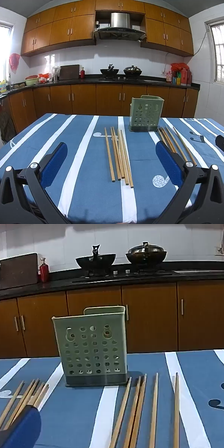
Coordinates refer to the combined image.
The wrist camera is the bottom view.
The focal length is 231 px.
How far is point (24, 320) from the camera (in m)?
1.525
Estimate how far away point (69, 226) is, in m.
1.850
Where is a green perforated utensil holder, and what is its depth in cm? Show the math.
Position in the image: (93, 347)
Endpoints: (58, 350), (126, 345)
Size in the image = sqrt((126 - 58)^2 + (350 - 345)^2) = 68 px
True size: about 13.0 cm
Distance from the camera = focal length * true size / size in the image = 231 * 13.0 / 68 = 44.2 cm
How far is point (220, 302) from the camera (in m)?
1.581
